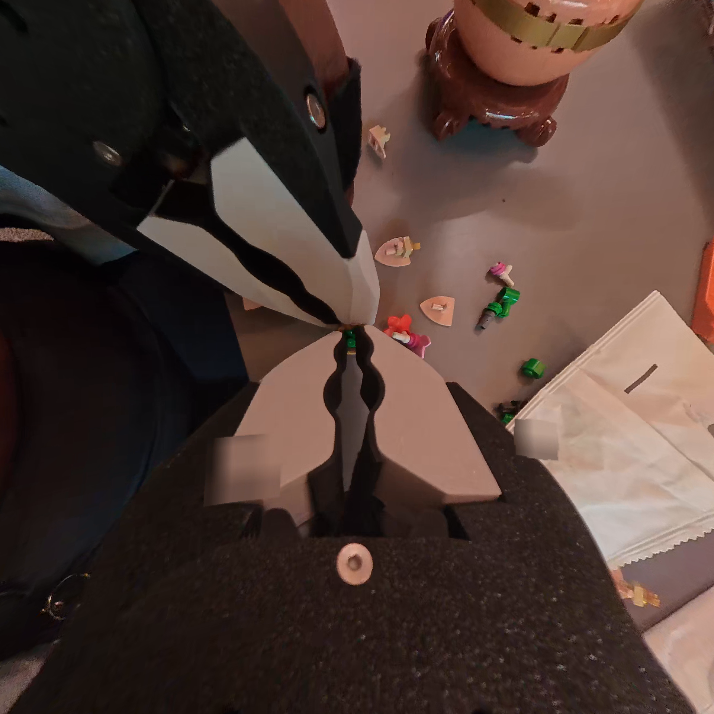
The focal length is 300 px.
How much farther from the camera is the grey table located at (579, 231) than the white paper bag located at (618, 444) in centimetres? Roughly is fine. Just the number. 4
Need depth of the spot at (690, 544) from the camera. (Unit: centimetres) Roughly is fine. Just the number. 16
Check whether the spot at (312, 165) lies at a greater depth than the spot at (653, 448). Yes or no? no
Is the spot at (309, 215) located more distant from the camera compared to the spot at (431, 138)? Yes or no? no
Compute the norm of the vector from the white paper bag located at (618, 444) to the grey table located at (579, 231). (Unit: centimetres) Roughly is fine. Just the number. 12
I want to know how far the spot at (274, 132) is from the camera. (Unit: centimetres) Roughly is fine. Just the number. 6
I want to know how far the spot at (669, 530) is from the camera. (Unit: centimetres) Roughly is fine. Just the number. 14
